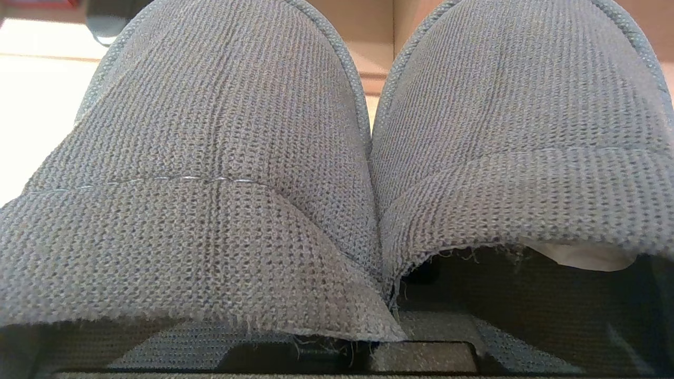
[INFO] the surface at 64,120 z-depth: 691 mm
